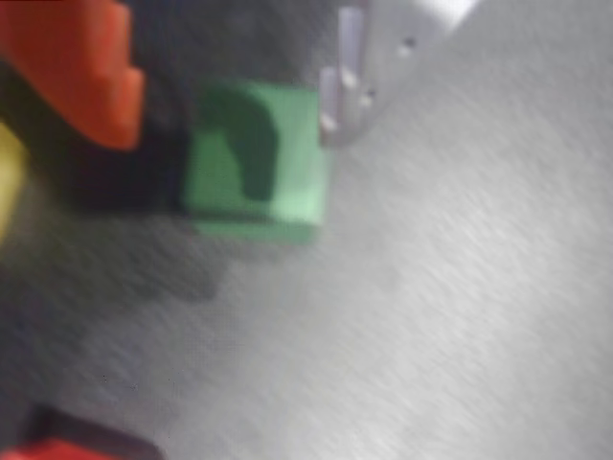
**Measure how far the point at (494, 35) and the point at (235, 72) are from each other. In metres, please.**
0.066m or so.

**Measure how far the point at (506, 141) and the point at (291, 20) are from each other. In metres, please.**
0.061m or so.

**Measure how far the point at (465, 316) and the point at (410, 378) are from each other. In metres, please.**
0.020m or so.

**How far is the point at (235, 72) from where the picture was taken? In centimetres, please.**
14.0cm.

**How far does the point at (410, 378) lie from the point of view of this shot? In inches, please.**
Estimated at 6.0in.

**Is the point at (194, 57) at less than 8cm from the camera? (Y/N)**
N

